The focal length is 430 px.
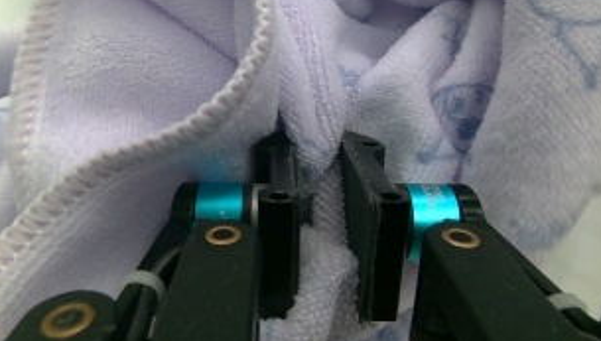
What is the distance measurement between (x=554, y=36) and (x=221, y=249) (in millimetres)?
86

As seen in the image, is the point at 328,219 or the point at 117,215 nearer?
the point at 117,215

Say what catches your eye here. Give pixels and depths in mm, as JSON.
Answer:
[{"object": "towel", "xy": [154, 77], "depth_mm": 95}]

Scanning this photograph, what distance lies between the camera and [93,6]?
0.092m

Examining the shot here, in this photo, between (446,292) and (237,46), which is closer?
(446,292)

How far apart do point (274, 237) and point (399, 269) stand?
24 millimetres

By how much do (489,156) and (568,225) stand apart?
23 millimetres

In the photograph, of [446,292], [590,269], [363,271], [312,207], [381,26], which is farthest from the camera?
[381,26]

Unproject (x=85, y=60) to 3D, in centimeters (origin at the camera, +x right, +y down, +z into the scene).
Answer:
(-4.7, -2.4, 9.0)

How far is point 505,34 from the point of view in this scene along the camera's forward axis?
10.6cm

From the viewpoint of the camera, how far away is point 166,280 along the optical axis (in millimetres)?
71

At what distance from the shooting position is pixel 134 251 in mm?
90

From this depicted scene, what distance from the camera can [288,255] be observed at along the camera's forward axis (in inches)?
3.23

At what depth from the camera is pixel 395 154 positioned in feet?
0.424

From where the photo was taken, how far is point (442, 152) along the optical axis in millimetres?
124

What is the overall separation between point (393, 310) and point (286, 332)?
0.84 inches

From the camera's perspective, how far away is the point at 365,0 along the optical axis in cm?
17.0

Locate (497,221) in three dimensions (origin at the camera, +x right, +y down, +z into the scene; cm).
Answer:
(4.8, 1.2, 10.9)
